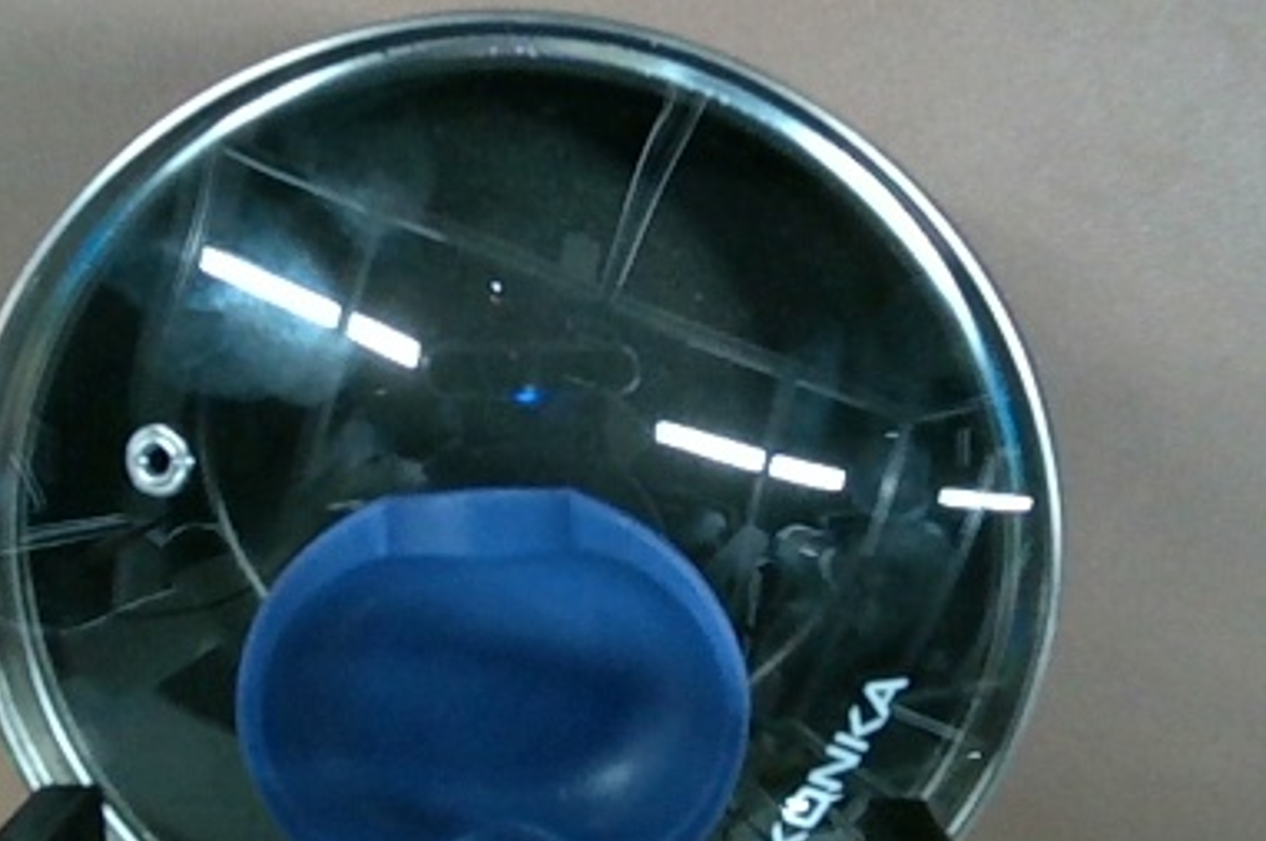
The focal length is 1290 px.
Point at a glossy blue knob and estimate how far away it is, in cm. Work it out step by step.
Pixel: (488, 700)
Edges: (236, 719), (749, 693)
Size in the image = sqrt((749 - 236)^2 + (719 - 693)^2) = 514 px
Real size: about 6.4 cm
Depth = focal length * real size / size in the image = 1290 * 6.4 / 514 = 16.1 cm
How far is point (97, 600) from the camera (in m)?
0.206
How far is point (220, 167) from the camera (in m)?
0.190
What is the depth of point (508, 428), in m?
0.193
